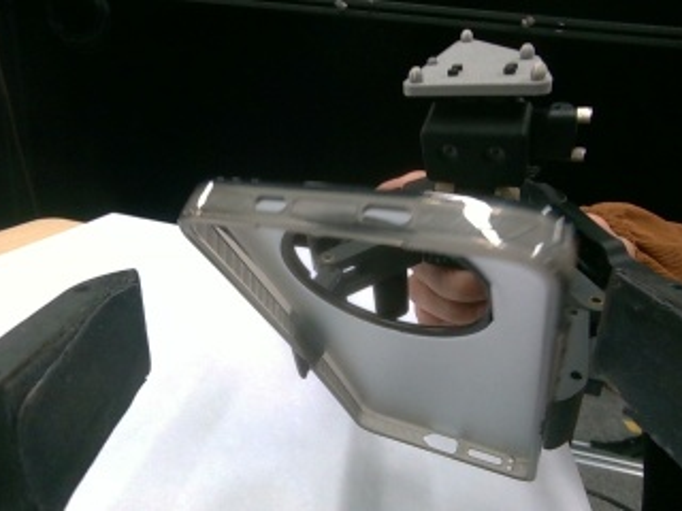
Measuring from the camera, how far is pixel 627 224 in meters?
0.28

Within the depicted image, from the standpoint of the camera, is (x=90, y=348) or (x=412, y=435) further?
(x=412, y=435)

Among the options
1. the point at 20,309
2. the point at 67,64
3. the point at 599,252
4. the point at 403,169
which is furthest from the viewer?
the point at 67,64

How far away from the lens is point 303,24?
3.645ft

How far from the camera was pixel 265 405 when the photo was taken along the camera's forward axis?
281 millimetres

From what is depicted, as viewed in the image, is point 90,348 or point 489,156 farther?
point 489,156

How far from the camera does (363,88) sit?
1.14 m

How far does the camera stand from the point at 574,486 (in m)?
0.25

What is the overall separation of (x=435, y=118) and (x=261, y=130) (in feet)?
3.65

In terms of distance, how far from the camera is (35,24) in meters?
1.21

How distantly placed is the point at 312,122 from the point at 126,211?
68.6 centimetres

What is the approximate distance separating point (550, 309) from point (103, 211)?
1608 millimetres

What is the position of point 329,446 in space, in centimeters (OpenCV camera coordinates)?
(-0.7, 10.6, 25.6)

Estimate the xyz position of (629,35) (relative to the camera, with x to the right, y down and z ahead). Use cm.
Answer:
(59.8, -45.7, 97.1)

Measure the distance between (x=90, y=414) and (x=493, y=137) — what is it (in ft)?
0.55

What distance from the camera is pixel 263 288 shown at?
0.13 meters

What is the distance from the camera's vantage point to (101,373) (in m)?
0.07
